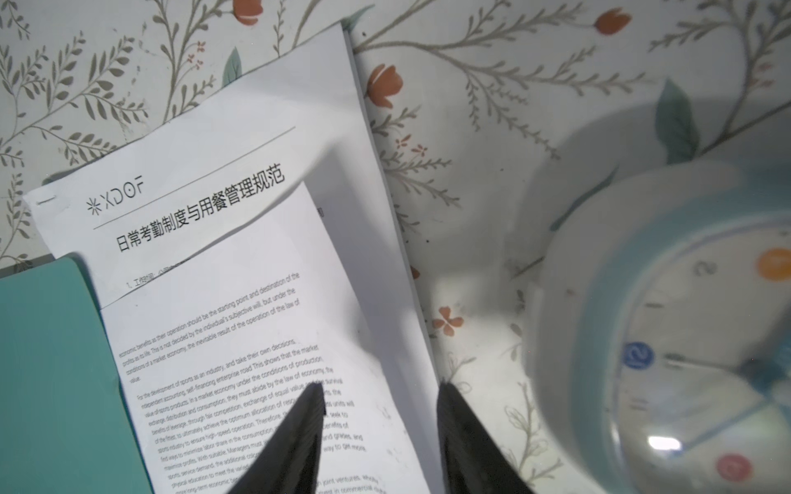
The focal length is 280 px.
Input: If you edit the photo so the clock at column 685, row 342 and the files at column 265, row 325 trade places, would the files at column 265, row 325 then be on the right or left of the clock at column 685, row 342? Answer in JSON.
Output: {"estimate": "right"}
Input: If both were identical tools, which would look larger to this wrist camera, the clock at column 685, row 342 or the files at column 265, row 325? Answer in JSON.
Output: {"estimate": "the clock"}
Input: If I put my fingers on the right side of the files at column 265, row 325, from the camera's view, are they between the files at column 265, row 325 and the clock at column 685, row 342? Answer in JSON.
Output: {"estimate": "yes"}
